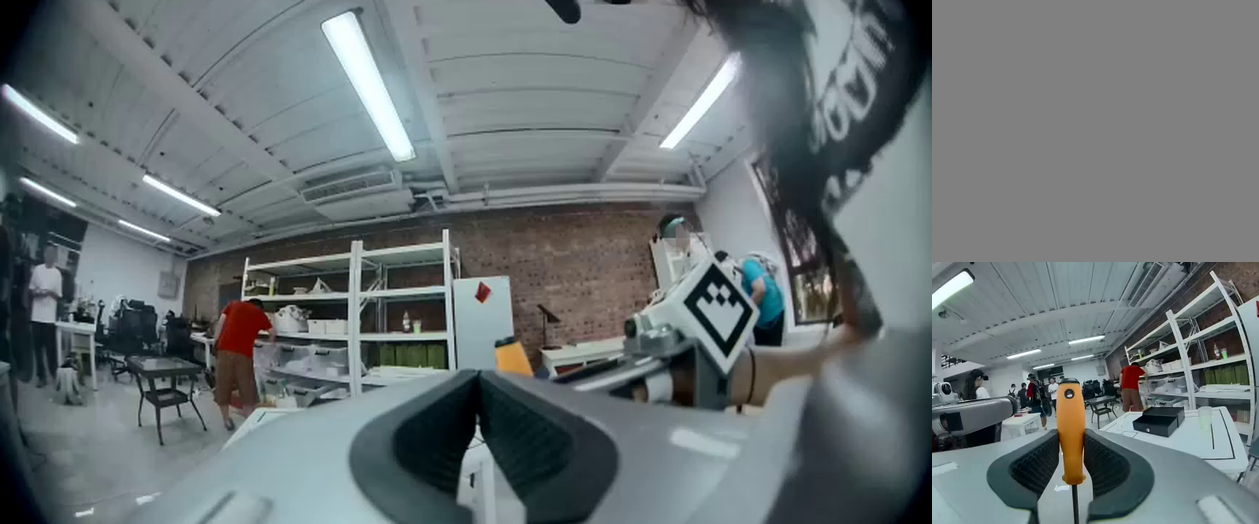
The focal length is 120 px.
- pixel (1145, 283) depth from viewpoint (cm): 167
- pixel (1091, 420) camera distance (cm): 358
- farther item, pixel (979, 410) vs pixel (1152, 309): pixel (1152, 309)
- true distance pixel (1152, 309) to pixel (1047, 326) (cm): 293
- deeper object, pixel (1018, 328) vs pixel (1024, 332): pixel (1024, 332)
- pixel (1047, 326) z-depth (cm): 279
- direct distance pixel (979, 410)–pixel (1145, 283) (cm): 283
